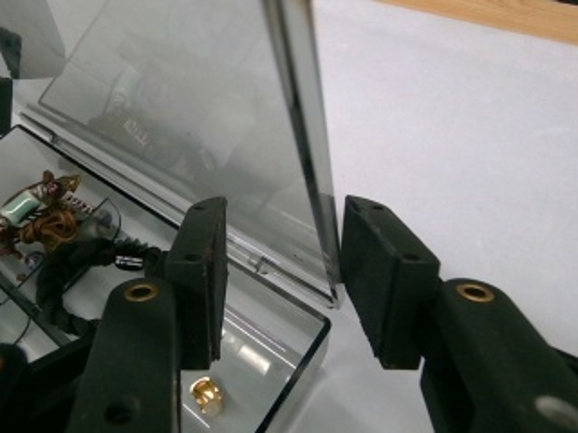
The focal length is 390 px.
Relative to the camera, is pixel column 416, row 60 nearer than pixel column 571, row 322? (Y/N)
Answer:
N
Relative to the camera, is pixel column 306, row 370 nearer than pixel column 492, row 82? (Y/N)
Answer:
Y
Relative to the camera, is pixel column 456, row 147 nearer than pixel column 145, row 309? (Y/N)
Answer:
N
